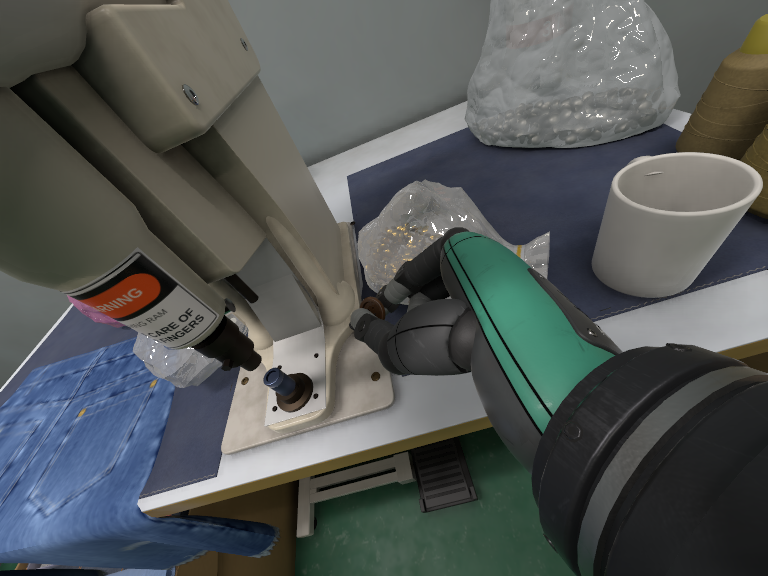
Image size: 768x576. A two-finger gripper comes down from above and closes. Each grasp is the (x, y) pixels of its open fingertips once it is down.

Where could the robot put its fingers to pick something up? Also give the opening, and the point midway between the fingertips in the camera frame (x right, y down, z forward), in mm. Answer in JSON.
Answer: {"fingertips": [[598, 205], [748, 225]], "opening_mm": 90, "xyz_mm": [226, -59, 228]}

